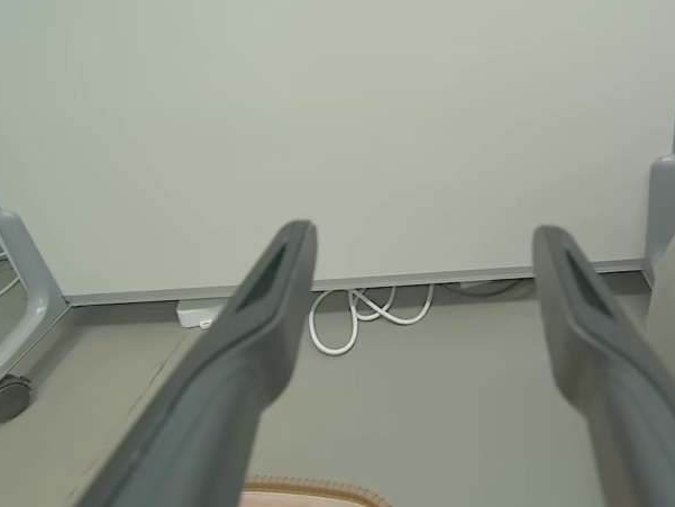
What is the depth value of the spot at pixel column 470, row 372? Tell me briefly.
Depth: 74.6 centimetres.
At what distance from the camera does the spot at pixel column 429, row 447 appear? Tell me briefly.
Its depth is about 66.7 centimetres.
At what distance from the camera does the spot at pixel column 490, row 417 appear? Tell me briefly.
I'd say 68.0 centimetres.
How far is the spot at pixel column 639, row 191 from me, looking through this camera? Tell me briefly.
Its depth is about 67.5 centimetres.
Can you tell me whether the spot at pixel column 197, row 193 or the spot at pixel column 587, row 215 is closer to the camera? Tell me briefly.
The spot at pixel column 587, row 215.
